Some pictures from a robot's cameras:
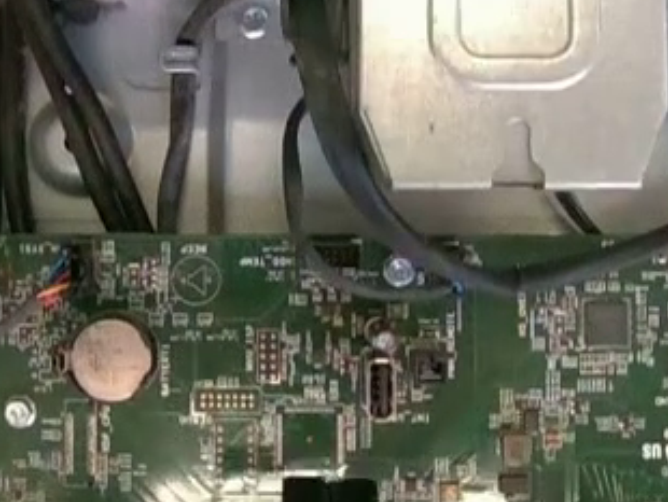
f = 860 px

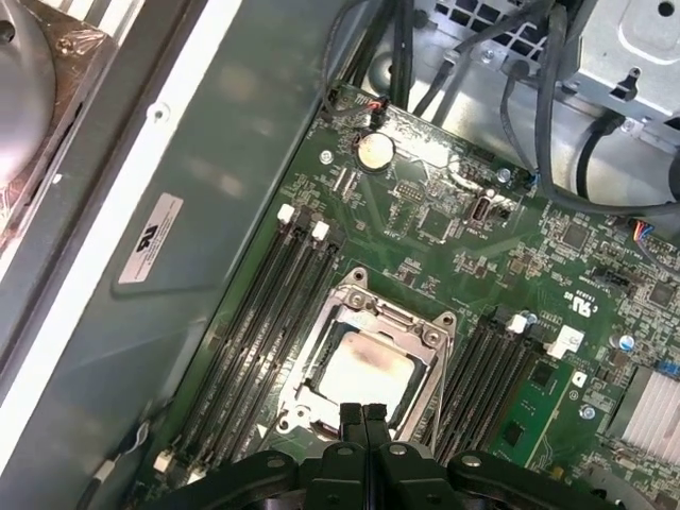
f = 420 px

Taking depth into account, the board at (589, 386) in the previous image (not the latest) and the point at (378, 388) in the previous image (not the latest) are 54 mm apart.
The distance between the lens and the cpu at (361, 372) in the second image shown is 228 mm.
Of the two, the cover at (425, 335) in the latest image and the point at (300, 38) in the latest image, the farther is the cover at (425, 335) in the latest image.
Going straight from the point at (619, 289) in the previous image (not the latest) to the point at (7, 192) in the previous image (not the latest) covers 160 mm.
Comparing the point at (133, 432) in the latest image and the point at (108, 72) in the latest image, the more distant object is the point at (133, 432) in the latest image.
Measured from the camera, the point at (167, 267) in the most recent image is 151 mm away.
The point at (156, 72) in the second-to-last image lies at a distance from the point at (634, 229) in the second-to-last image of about 134 mm.
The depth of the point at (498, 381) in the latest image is 231 mm.
